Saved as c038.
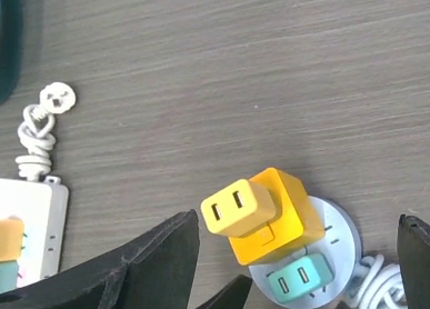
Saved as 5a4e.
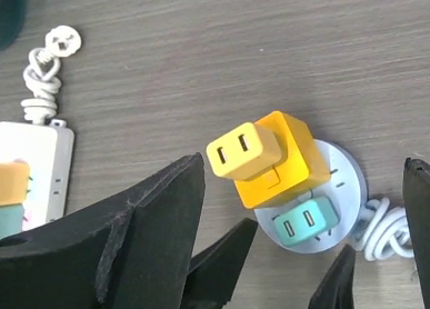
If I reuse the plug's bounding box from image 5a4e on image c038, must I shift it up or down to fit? Down.
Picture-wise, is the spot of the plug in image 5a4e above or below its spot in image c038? Above.
